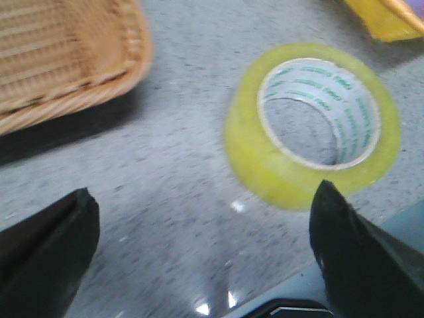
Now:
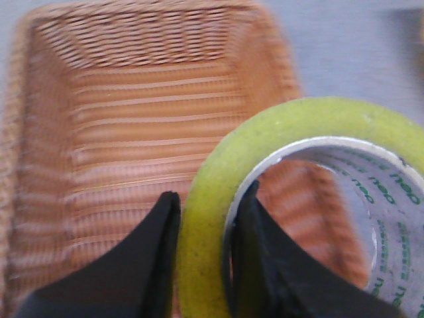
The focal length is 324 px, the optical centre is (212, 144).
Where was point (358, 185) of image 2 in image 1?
moved
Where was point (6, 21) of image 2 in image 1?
out of view
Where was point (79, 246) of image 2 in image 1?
out of view
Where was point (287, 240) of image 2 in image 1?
on the gripper
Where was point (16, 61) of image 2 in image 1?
out of view
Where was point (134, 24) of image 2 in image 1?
out of view
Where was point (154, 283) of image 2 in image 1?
on the gripper
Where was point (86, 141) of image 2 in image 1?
out of view
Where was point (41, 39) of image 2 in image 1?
out of view
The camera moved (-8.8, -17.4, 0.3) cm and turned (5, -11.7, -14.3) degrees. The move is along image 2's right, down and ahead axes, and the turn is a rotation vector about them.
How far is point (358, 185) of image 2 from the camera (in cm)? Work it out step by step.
In image 1: it moved, so can't triangulate
Depth ≈ 15.2 cm
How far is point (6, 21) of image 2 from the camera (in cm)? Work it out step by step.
In image 1: out of view, so can't triangulate
Depth ≈ 38.0 cm
